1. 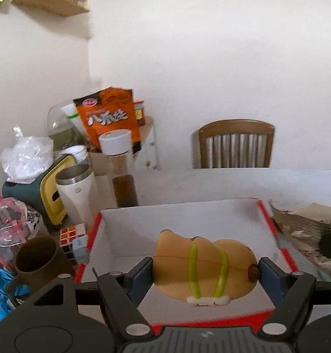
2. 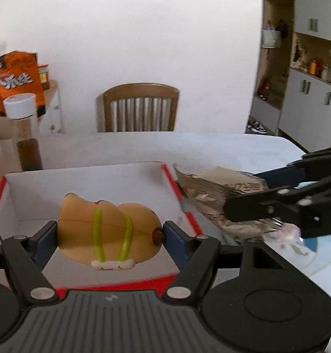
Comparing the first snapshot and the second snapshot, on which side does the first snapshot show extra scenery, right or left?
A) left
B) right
A
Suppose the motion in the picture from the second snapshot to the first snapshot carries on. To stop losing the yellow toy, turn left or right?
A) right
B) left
A
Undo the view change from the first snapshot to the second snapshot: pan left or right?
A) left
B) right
A
